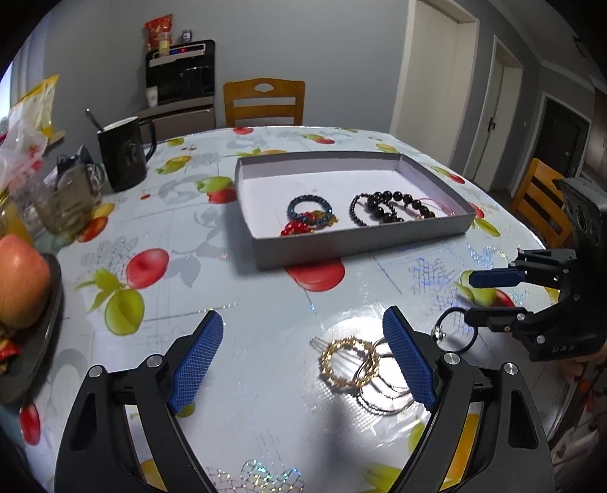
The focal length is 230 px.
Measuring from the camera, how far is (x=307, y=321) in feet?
0.554

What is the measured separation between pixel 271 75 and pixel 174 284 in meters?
1.391

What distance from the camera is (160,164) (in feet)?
1.248

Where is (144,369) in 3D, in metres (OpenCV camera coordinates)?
(-0.059, 0.044, 0.064)

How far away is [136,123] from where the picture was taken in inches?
10.63

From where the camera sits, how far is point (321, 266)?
0.212 metres

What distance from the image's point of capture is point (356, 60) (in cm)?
112.4

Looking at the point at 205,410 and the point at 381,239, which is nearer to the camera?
the point at 205,410

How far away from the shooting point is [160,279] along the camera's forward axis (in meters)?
0.184

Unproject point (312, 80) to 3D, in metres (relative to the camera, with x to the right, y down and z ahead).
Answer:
(0.055, -1.054, 1.168)

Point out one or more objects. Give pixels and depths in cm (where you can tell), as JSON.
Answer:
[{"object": "gold bracelet", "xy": [348, 363]}, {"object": "gray tray", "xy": [360, 242], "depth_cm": 21.3}, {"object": "table", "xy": [266, 304], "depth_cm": 17.7}]

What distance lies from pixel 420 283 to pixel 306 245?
116 mm

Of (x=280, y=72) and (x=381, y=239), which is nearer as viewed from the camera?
(x=381, y=239)

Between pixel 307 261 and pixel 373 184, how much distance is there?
8.00 inches

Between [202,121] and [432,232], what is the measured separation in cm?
103.6

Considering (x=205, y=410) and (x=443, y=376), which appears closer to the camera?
(x=443, y=376)

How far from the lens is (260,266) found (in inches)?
7.77

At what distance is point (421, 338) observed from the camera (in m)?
0.085
